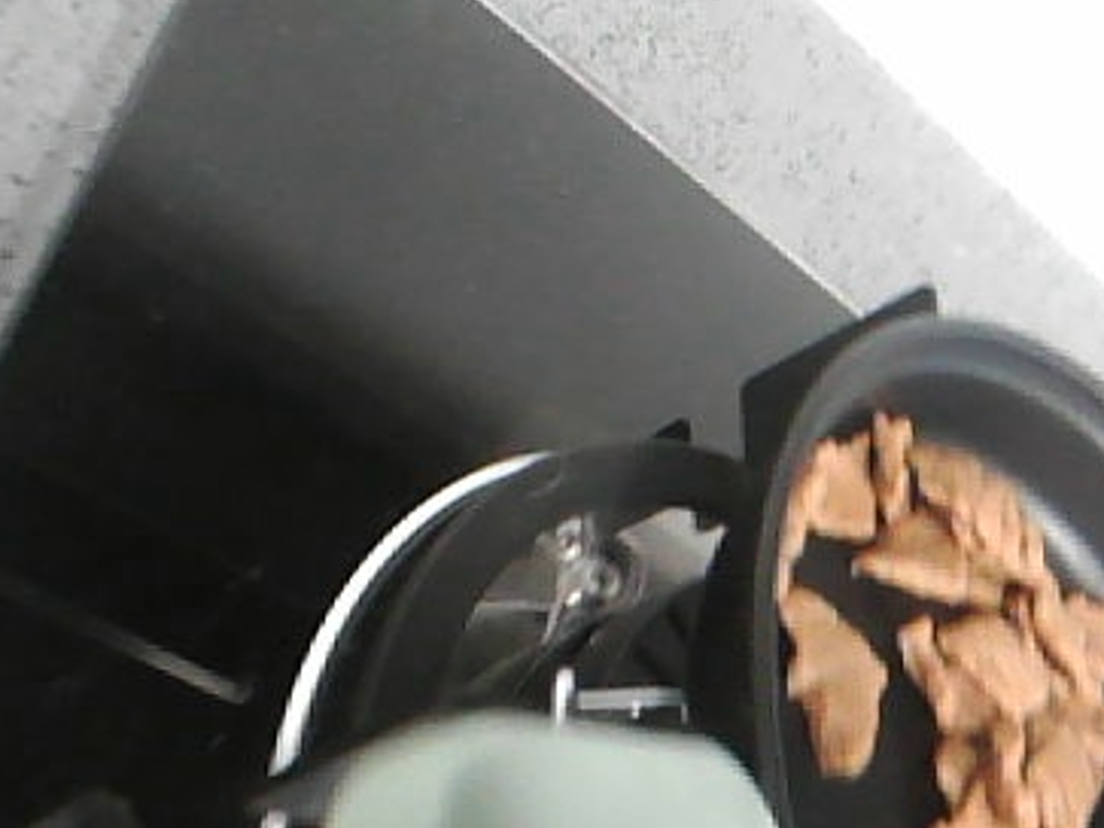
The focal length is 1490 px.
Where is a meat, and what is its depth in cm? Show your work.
Location: (834, 680)
Endpoints: (829, 603), (847, 779)
Span in the image = sqrt((847 - 829)^2 + (779 - 603)^2) = 177 px
Real span: about 2.8 cm
Depth = focal length * real span / span in the image = 1490 * 2.8 / 177 = 23.6 cm
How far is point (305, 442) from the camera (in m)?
0.260
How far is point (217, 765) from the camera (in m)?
0.227
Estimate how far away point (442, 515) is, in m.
0.258
